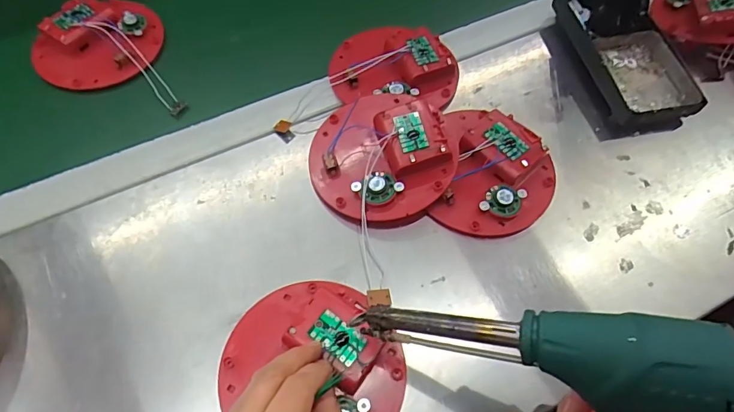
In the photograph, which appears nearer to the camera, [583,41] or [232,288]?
[232,288]

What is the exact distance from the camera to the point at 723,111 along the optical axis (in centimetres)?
45.0

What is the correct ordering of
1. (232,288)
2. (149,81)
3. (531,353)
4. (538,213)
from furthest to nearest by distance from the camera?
(149,81) → (538,213) → (232,288) → (531,353)

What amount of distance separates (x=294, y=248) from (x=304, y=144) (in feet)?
0.327

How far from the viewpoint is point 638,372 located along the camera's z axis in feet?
0.641

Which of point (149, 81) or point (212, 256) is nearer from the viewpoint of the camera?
point (212, 256)

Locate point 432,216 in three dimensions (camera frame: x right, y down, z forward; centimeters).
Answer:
(5.3, 0.9, 37.8)

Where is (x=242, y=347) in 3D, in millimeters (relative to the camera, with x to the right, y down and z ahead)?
(-85, 97, 318)

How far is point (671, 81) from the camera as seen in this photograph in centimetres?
45.1

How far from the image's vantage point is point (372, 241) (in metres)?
0.372

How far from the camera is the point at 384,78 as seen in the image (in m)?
0.441

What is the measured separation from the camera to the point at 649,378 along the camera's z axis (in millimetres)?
194

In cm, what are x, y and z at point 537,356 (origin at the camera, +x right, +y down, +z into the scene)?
(8.0, 7.0, 21.7)

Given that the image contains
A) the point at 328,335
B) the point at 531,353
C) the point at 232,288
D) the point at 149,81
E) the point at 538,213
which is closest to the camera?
the point at 531,353

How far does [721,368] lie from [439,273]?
192 mm

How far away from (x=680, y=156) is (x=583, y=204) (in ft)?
0.362

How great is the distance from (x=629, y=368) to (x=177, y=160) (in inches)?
14.34

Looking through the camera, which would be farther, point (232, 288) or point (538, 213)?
point (538, 213)

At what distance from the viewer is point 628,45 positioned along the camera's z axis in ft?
1.533

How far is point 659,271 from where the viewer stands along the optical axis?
0.359 metres

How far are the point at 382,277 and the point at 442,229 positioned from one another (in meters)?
0.062

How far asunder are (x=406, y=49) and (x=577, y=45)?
0.180m

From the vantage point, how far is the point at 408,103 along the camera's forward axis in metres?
0.396
